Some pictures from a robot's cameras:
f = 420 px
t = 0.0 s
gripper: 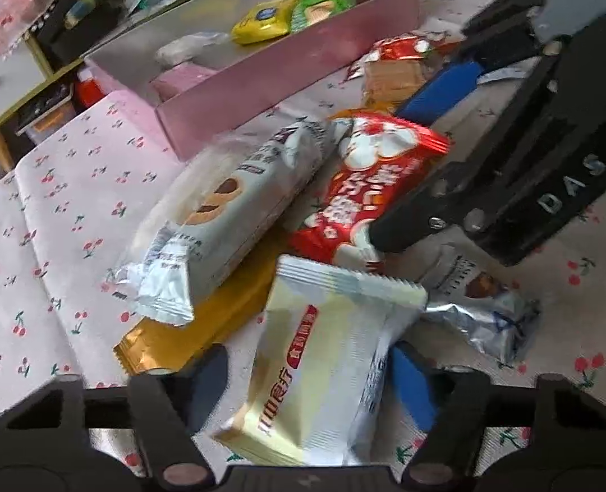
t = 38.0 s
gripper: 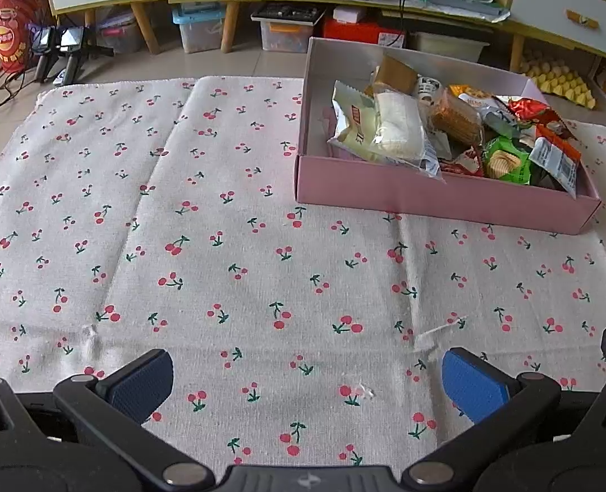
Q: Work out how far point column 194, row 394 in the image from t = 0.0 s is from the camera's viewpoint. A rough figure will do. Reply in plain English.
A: 0.10 m or so.
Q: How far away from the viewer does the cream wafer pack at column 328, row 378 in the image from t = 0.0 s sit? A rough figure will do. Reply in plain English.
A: Around 0.14 m.
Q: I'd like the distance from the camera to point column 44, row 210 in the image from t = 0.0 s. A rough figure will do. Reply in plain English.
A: Maybe 0.28 m.
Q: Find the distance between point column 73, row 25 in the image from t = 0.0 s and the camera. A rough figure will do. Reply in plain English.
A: Estimated at 0.81 m.
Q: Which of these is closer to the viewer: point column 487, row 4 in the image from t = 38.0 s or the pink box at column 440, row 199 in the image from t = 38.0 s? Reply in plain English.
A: The pink box at column 440, row 199 in the image from t = 38.0 s is closest.
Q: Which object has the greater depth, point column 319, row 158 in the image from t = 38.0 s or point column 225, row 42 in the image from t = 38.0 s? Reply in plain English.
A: The more distant is point column 225, row 42 in the image from t = 38.0 s.
